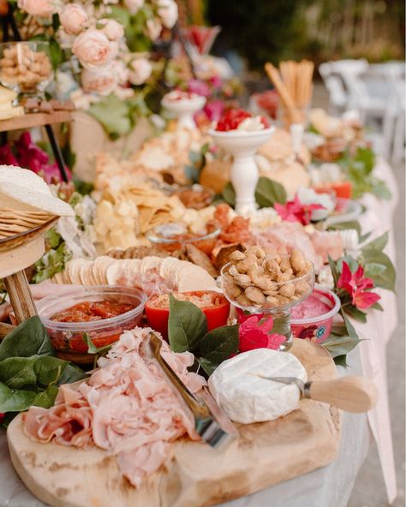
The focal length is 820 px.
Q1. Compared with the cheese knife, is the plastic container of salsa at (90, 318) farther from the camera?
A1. yes

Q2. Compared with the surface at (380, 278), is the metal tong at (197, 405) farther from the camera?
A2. no

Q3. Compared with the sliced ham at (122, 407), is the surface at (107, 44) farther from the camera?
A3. yes

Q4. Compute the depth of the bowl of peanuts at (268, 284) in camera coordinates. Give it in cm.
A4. 107.1

